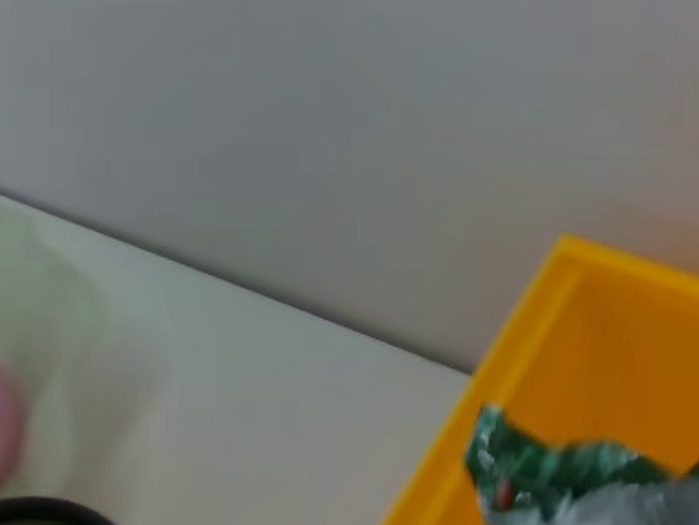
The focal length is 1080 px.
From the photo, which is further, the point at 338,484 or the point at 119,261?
the point at 119,261

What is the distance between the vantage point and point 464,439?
0.287 meters

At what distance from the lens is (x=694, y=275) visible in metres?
0.359

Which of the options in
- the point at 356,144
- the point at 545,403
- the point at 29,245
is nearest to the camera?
the point at 545,403

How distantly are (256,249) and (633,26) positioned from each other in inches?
8.74

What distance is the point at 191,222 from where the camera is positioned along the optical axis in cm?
49.5

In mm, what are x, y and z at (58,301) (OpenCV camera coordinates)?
(-117, 15, 453)

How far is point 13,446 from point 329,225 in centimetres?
14.5

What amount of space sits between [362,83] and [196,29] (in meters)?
0.071

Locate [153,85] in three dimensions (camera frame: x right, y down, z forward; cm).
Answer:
(-7.9, -7.1, 44.3)

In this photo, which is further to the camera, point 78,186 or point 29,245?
point 78,186

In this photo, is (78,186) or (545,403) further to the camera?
(78,186)

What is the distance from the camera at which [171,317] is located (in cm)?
49.3

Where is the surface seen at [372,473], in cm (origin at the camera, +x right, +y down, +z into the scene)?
(0.9, 8.1, 42.2)

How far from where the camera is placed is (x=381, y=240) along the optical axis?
1.421ft

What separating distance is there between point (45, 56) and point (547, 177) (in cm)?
22.9

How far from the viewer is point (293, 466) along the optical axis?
0.428 m

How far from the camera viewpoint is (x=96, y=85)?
465mm

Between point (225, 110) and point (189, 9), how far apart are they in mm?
45

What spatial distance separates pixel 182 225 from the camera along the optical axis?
19.78 inches

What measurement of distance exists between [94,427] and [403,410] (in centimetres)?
12.4

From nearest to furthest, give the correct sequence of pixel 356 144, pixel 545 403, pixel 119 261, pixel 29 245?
pixel 545 403
pixel 356 144
pixel 29 245
pixel 119 261

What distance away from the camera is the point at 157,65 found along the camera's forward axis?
1.420 feet
